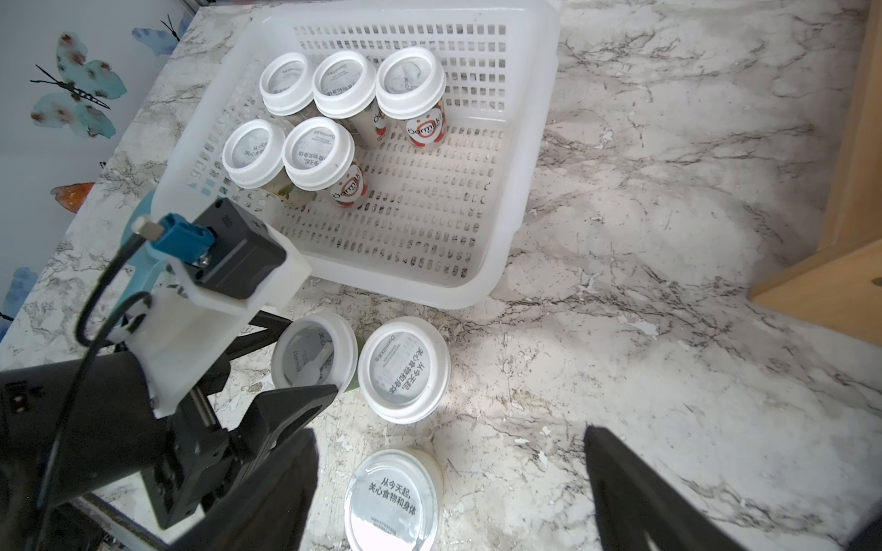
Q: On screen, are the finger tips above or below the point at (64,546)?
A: above
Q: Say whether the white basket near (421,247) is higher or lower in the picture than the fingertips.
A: higher
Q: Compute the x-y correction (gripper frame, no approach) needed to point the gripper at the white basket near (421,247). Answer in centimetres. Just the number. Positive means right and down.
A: -2.7, 3.9
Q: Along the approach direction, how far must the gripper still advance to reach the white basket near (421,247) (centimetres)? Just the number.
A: 25.0
